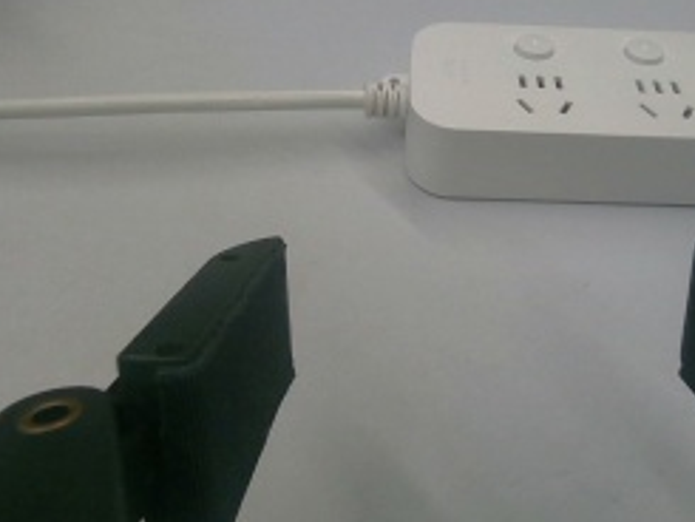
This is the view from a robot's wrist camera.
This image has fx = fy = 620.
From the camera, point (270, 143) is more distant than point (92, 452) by 177 mm.
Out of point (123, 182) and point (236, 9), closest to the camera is point (123, 182).
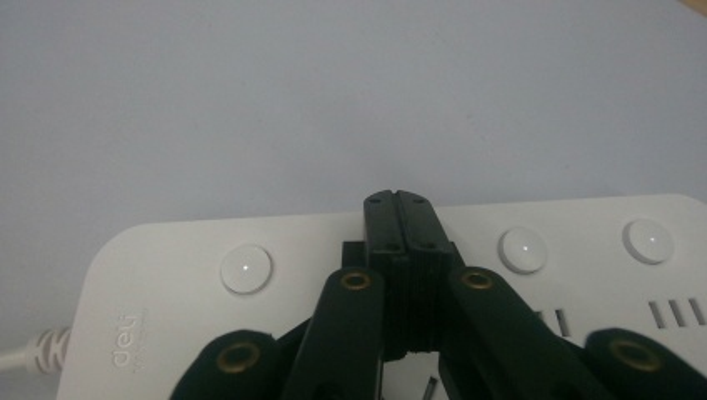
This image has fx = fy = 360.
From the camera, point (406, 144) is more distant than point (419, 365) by 85 mm.
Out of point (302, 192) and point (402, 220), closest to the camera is point (402, 220).
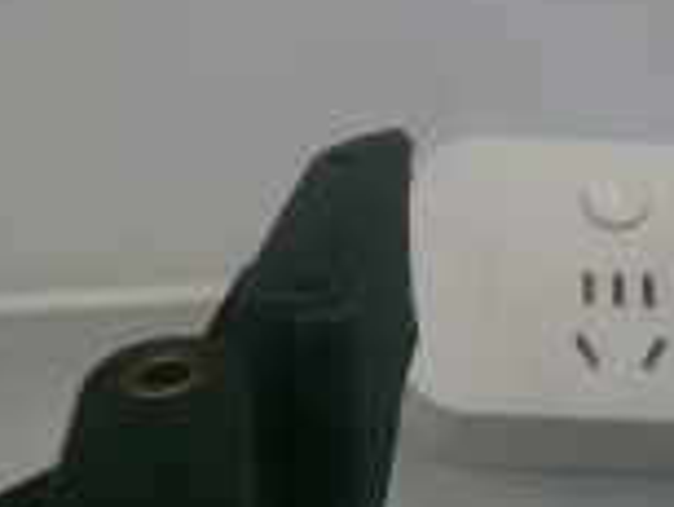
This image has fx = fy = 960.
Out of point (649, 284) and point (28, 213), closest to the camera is point (649, 284).
